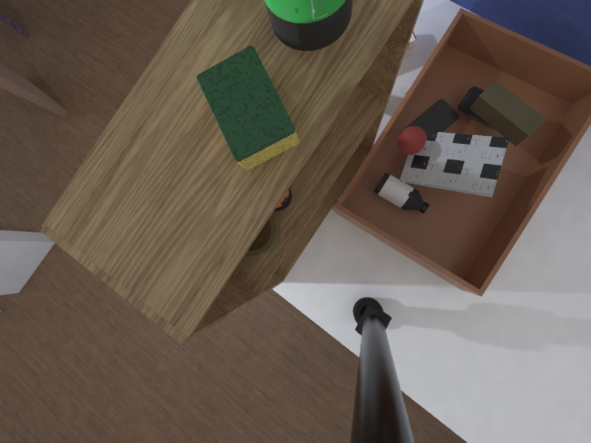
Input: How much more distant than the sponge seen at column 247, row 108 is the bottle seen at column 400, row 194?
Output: About 51.4 cm
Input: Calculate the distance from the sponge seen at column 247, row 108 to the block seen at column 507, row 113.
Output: About 71.2 cm
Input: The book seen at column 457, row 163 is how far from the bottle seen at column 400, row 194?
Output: About 15.0 cm
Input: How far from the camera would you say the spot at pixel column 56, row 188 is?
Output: About 208.8 cm
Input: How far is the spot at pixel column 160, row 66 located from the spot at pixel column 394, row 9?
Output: About 26.0 cm
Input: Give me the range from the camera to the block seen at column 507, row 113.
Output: About 71.6 cm
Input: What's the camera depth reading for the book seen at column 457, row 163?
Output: About 74.0 cm
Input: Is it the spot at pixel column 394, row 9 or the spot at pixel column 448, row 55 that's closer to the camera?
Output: The spot at pixel column 394, row 9
